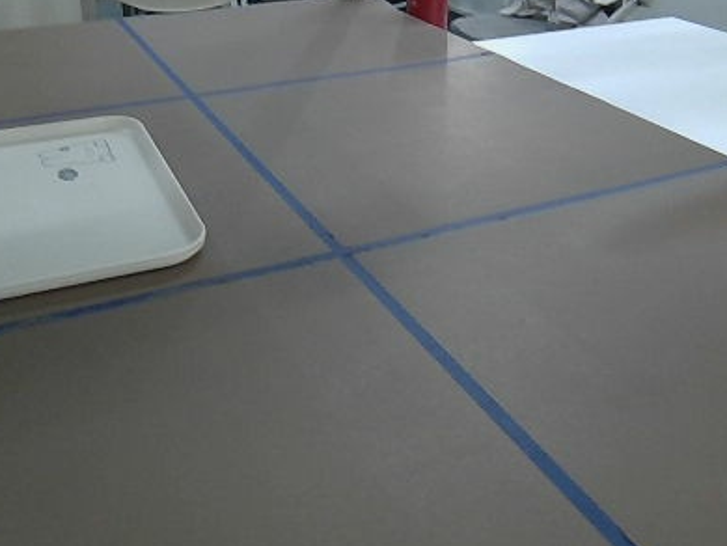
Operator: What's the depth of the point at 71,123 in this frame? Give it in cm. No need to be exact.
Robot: 84 cm.
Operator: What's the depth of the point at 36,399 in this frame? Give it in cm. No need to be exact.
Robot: 48 cm.
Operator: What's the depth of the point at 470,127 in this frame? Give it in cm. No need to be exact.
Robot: 86 cm.
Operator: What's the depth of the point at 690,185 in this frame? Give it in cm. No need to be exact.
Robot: 74 cm.
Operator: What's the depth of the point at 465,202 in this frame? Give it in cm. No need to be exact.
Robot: 71 cm.
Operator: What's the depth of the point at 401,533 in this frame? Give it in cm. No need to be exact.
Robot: 40 cm.
